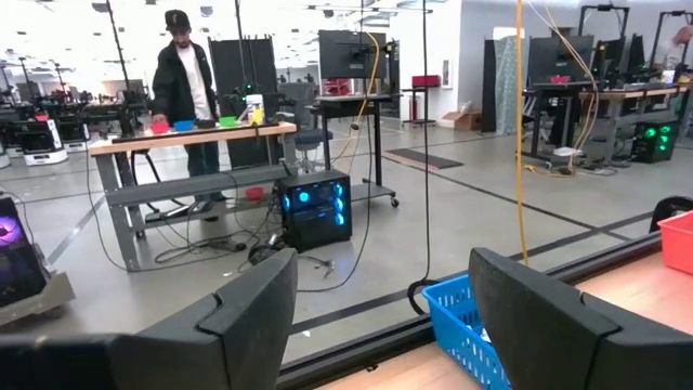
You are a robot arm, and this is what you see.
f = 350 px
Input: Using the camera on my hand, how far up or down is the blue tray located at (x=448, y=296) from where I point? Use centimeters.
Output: 14.8 centimeters down
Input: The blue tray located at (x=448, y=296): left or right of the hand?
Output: right
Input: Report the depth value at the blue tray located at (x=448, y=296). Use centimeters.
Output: about 33.6 centimeters
